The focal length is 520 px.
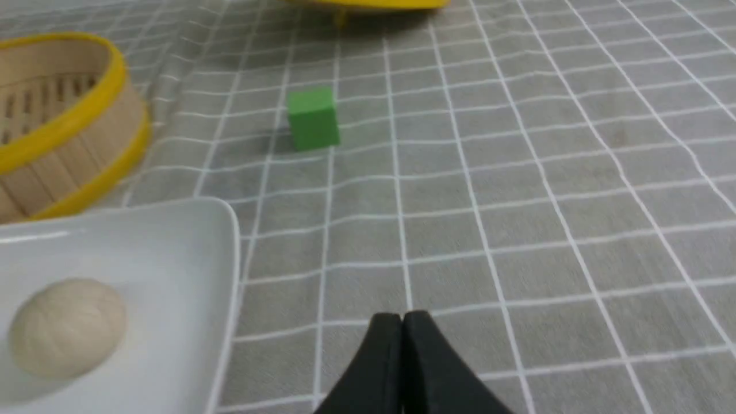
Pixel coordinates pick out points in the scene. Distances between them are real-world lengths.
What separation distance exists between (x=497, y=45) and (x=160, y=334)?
0.390m

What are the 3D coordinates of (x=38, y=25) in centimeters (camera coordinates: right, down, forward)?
(-45.2, -25.4, 69.2)

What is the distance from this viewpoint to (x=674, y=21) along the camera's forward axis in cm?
49.2

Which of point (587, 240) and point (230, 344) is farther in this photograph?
point (587, 240)

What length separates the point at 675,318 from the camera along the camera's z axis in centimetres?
25.7

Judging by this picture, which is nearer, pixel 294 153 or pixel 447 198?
pixel 447 198

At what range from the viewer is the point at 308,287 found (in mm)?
299

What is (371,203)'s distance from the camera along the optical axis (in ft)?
1.137

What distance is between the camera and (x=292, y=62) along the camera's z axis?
522 millimetres

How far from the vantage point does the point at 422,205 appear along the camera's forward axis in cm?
34.1

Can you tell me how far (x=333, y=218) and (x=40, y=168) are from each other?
0.646 ft

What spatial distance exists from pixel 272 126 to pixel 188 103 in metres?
0.099

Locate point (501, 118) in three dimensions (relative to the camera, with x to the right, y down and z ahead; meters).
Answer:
(0.095, -0.076, 0.407)

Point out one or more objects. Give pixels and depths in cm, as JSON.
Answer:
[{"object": "beige bun", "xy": [68, 327], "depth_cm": 24.8}, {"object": "plate", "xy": [172, 246], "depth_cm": 32.5}]

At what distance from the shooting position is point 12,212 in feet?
1.149

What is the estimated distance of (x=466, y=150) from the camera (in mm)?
382

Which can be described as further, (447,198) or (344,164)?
(344,164)

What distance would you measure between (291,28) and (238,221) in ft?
1.039
